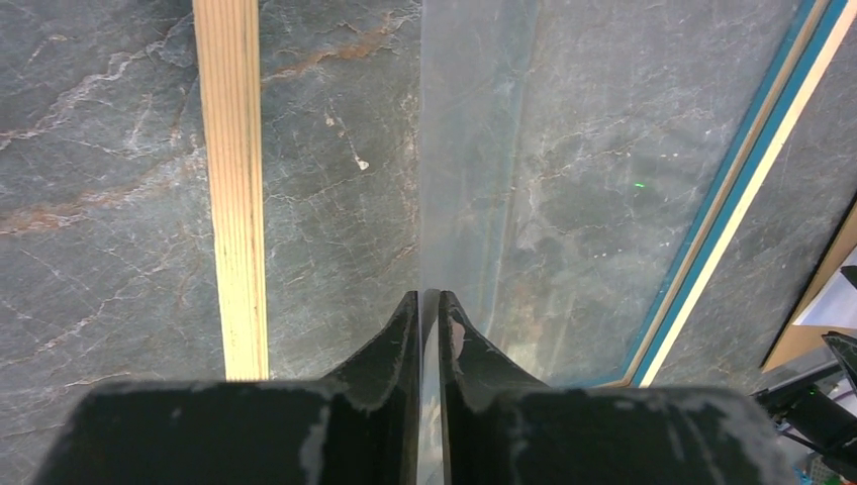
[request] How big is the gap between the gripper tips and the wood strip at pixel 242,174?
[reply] It's 0.092 meters.
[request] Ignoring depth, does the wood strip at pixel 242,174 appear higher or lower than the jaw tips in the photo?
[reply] In the photo, the wood strip at pixel 242,174 appears higher than the jaw tips.
